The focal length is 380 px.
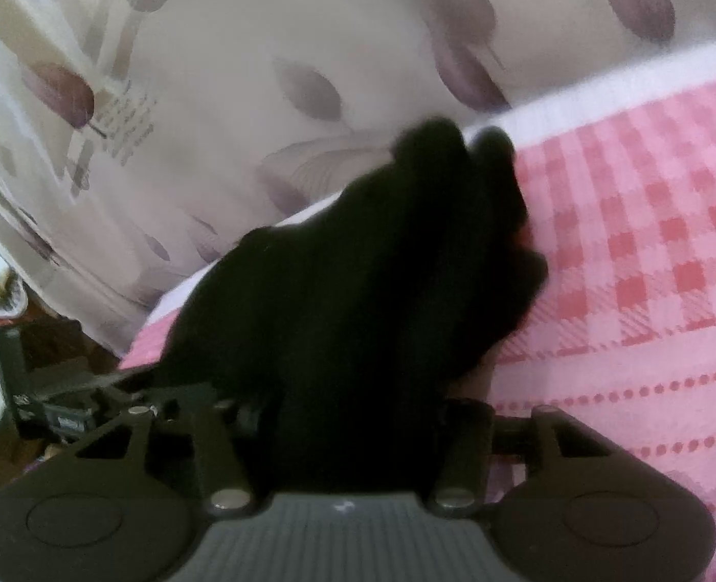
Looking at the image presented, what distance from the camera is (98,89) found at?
363 mm

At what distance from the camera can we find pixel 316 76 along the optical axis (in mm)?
326

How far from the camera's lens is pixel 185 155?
0.447 meters

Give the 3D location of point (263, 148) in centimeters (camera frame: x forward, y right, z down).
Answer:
(41.7, -10.9, -16.7)

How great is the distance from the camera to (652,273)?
0.384 ft

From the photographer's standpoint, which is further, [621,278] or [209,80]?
[209,80]

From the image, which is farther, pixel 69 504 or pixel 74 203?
pixel 74 203

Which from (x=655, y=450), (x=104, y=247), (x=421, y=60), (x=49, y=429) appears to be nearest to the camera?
(x=655, y=450)

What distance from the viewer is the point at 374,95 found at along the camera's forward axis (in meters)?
0.327

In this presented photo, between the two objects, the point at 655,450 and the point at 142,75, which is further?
the point at 142,75

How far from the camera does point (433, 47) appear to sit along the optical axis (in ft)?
0.886

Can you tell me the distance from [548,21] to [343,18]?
16.8 centimetres

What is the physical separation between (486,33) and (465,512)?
28.9 cm

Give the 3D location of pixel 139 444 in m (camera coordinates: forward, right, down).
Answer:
(0.066, -0.045, 0.032)

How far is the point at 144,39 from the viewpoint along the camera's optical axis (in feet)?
1.028

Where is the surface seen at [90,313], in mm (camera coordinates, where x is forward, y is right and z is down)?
(1026, -866, 69)

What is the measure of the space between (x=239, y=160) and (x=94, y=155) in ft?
1.008

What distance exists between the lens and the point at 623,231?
0.138 metres

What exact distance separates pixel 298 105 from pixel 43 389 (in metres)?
0.344

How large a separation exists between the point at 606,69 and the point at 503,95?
0.095m

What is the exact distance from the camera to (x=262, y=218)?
513 millimetres

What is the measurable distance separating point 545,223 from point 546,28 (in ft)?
0.537

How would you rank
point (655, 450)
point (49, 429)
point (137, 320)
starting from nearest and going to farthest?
point (655, 450), point (49, 429), point (137, 320)
